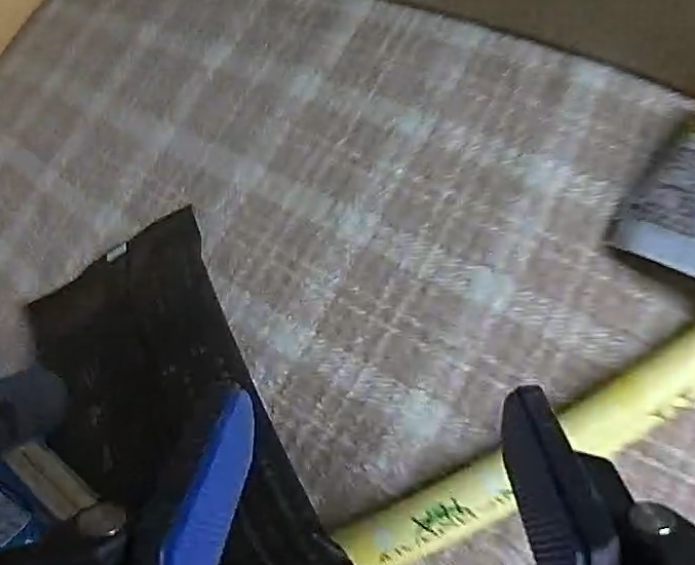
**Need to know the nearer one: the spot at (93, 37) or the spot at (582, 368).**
The spot at (582, 368)

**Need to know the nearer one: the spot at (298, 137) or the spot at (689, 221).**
The spot at (689, 221)

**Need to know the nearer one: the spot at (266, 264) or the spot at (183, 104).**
The spot at (266, 264)

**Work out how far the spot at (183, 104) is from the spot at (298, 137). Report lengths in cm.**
5.9 centimeters

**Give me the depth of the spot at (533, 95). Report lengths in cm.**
18.6 centimeters

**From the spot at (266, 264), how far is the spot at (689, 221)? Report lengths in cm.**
12.7 centimeters

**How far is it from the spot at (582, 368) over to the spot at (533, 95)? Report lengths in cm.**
8.7 centimeters

